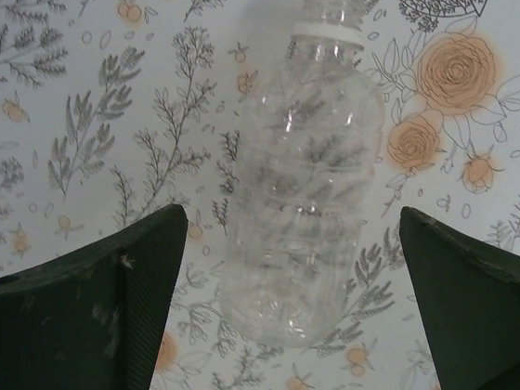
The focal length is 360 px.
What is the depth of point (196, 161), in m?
0.216
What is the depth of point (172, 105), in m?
0.210
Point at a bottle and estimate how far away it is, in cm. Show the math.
Location: (313, 115)
Edges: (237, 158), (373, 177)
Apparent size = sqrt((373 - 237)**2 + (177 - 158)**2) = 137 px
Physical size ~ 7.9 cm
Depth = focal length * physical size / apparent size = 360 * 7.9 / 137 = 20.8 cm
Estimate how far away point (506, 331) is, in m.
0.072
